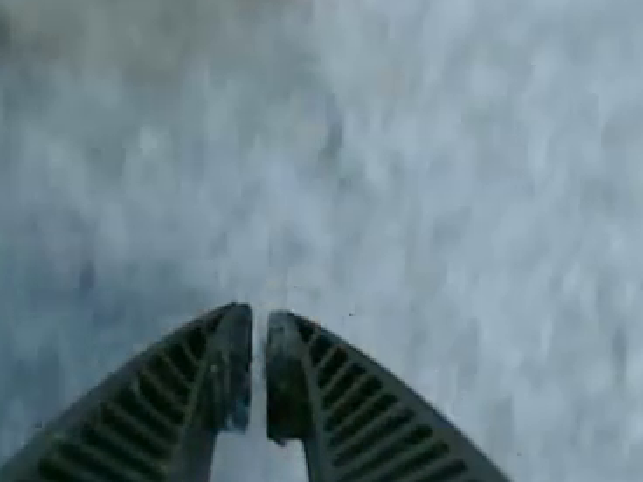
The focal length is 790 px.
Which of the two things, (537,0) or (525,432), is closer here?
(525,432)

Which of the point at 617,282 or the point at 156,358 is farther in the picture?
the point at 617,282

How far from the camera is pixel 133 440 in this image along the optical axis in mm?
101

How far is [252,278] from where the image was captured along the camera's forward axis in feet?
0.51

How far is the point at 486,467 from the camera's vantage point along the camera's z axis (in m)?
0.09

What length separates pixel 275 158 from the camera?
162 mm

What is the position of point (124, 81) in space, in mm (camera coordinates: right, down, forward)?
(-42, -34, 166)

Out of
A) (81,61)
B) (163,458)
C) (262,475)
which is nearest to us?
(163,458)

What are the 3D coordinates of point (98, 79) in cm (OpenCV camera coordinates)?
(-4.8, -3.4, 16.6)

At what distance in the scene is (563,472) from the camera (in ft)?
0.48

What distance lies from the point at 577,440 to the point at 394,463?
0.07 m

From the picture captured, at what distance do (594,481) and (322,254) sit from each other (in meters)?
0.06

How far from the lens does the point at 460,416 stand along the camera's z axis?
0.15 meters

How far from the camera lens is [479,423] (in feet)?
0.49

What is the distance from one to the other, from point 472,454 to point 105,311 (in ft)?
0.27

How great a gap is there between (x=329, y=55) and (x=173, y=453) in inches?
3.87

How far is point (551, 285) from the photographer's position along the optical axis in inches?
6.14

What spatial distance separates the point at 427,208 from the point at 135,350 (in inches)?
2.49

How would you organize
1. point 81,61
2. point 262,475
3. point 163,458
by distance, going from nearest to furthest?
1. point 163,458
2. point 262,475
3. point 81,61

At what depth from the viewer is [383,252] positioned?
0.16 metres

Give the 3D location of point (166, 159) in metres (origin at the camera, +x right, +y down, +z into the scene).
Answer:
(-0.032, -0.017, 0.161)

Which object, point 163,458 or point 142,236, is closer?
point 163,458

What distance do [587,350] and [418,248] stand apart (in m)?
0.04
